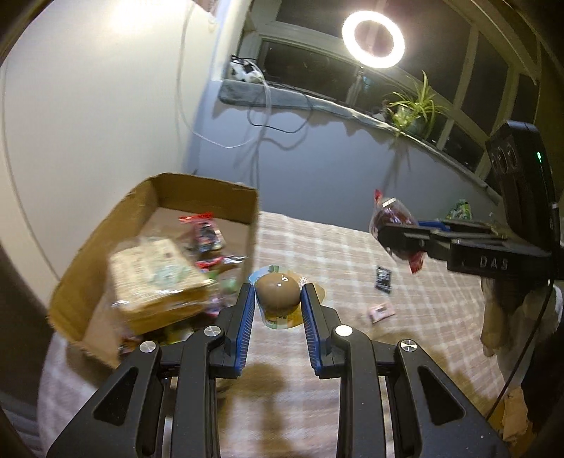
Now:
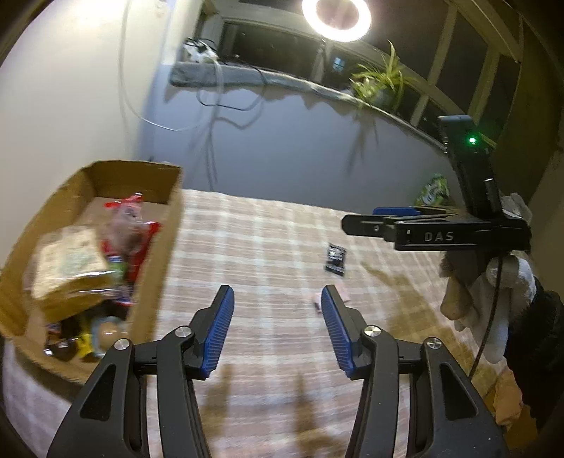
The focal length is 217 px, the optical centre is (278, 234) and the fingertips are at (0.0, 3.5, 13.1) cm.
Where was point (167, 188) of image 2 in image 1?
[245, 209]
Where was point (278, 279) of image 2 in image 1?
[340, 295]
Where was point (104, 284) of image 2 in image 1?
[203, 297]
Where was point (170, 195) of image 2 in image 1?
[252, 216]
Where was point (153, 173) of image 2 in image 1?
[227, 192]
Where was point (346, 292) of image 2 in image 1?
[392, 307]
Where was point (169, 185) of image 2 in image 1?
[246, 206]
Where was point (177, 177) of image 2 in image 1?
[255, 200]
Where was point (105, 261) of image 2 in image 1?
[203, 275]
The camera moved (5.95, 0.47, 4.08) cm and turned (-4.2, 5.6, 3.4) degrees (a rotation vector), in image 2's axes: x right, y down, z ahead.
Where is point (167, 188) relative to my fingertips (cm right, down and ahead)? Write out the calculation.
In image 1: (245, 209)
Lens distortion: too large to triangulate
Depth ≈ 26.3 cm
Right of the camera ≈ -14.9 cm
Down from the camera ≈ -6.2 cm
Offset = (right, down, depth) − fingertips = (-14.9, -6.2, 26.3) − (0.0, 3.5, 13.1) = (-14.9, -9.7, 13.2) cm
Between the fingers? no
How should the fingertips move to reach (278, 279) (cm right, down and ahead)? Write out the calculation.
In image 1: (340, 295)
Lens distortion: too large to triangulate
Depth ≈ 24.2 cm
Right of the camera = (x − centre x) × depth ÷ focal length = (278 − 278) × 24.2 ÷ 217 = 0.0 cm
Down from the camera = (y − centre y) × depth ÷ focal length = (279 − 234) × 24.2 ÷ 217 = 5.0 cm
Offset = (right, down, depth) − fingertips = (0.0, 5.0, 24.2) − (0.0, 3.5, 13.1) = (0.0, 1.5, 11.1) cm
Between the fingers? no
